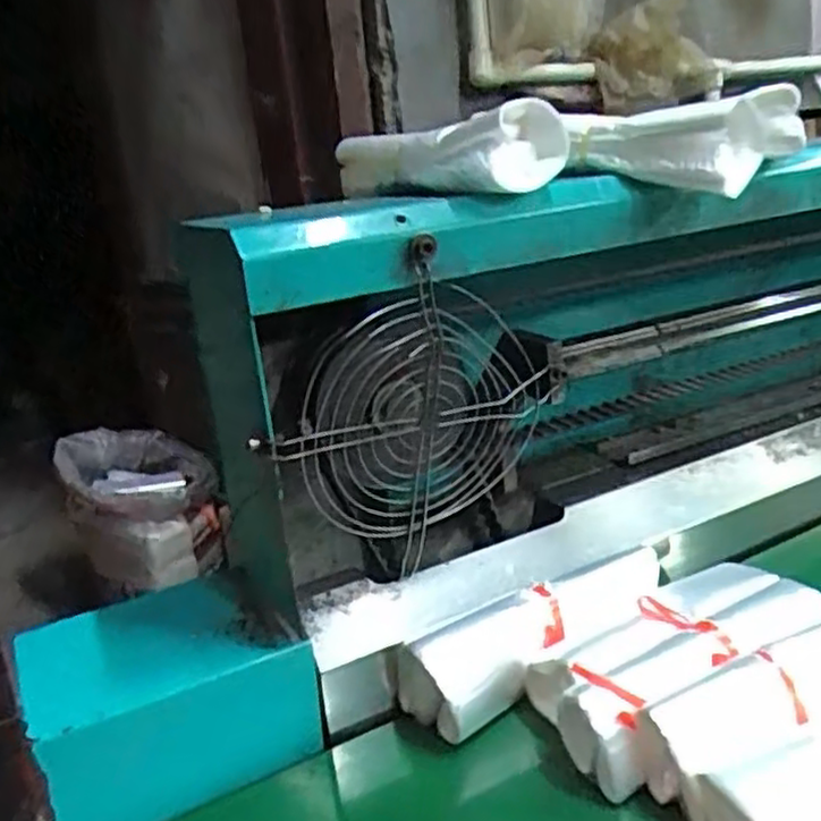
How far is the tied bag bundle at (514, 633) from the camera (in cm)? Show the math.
Edges: (400, 708), (658, 584)
Actual size ≈ 20.0 cm
Size in pixels = √((658 - 400)² + (708 - 584)²) = 286 px
Focal length ≈ 810 px
Distance from the camera = focal length · actual size / size in pixels = 810 · 20.0 / 286 = 56.6 cm
